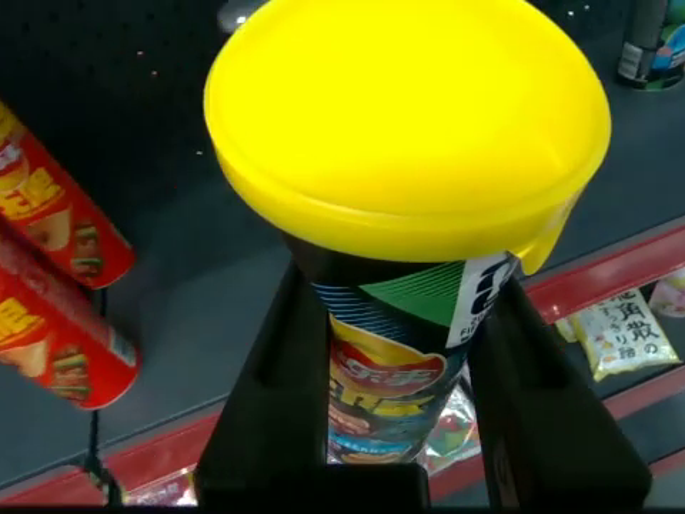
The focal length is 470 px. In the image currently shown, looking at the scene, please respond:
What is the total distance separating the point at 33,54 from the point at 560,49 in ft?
1.650

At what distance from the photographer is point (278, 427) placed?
0.230 ft

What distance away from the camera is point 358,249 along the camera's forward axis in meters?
0.065

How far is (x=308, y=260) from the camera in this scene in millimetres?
76

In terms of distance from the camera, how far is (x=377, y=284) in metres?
0.073

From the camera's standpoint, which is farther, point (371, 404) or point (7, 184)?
point (7, 184)

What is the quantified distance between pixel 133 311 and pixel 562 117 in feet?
1.518

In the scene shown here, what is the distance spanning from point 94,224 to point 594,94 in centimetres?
48.1

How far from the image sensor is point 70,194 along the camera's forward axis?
43.5 cm

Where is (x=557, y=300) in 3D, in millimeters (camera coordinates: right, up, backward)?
(174, -36, -371)

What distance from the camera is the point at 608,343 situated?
717 millimetres

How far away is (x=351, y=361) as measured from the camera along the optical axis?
0.097 m

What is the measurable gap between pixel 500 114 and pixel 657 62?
20.77 inches

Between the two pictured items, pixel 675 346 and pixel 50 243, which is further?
pixel 675 346

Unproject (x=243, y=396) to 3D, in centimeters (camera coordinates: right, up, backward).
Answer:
(-1.6, -2.3, -7.6)

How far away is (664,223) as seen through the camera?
1.221 feet

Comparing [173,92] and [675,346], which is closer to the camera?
[173,92]
